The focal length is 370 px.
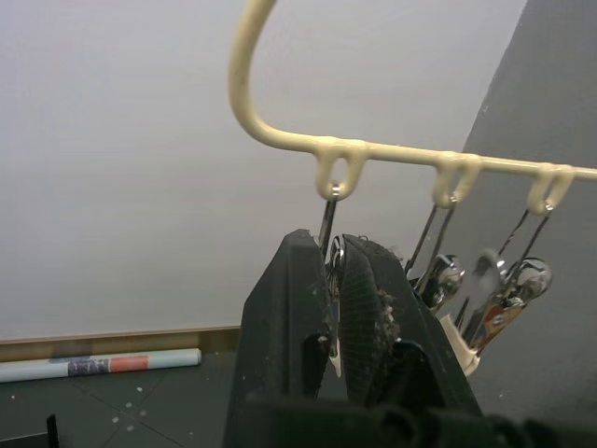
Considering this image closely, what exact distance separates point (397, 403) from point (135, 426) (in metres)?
0.914

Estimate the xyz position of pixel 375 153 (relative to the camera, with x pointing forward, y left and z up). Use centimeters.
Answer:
(12.5, -2.7, 2.4)

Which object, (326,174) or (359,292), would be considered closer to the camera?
(359,292)

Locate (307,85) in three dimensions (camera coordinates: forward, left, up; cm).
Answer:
(64.6, -1.9, 24.5)

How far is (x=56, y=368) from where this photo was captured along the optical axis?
0.834m

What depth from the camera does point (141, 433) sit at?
0.780 metres

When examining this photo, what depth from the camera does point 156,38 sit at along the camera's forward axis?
0.546m

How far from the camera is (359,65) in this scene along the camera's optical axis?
657 mm

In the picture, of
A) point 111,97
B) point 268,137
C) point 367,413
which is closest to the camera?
point 367,413

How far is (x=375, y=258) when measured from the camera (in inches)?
3.25

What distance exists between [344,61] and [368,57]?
48 millimetres

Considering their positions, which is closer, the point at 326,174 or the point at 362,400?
the point at 362,400

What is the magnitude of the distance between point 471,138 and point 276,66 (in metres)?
0.480

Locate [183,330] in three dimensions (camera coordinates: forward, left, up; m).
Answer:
(0.906, 0.282, -0.265)

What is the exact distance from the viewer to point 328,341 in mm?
63

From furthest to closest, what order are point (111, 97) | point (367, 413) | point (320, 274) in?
point (111, 97) → point (320, 274) → point (367, 413)

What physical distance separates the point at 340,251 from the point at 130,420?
2.978 feet

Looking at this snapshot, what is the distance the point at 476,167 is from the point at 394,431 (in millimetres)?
124

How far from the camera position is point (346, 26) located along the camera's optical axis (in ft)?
2.021

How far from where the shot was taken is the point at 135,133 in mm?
612

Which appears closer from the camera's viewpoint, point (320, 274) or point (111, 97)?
point (320, 274)

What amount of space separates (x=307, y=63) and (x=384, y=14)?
0.517 ft

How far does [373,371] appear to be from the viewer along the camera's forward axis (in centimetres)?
6.5
